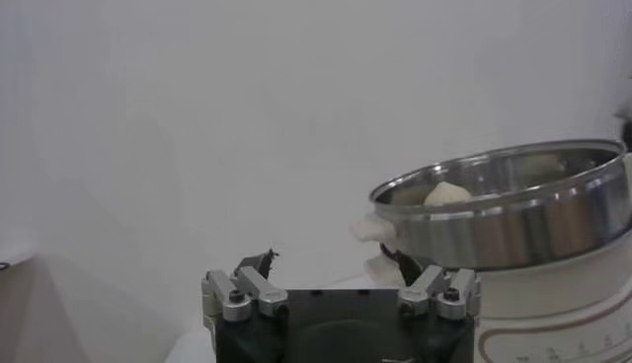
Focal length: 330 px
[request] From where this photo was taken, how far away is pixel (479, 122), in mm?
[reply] 724 mm
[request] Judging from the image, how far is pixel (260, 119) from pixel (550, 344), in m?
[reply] 0.56 m
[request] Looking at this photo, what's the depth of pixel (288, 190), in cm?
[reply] 69 cm
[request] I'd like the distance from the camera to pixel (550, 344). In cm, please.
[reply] 29 cm
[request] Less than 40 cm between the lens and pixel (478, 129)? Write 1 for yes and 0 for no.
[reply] 0
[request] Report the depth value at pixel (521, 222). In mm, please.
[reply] 283 mm
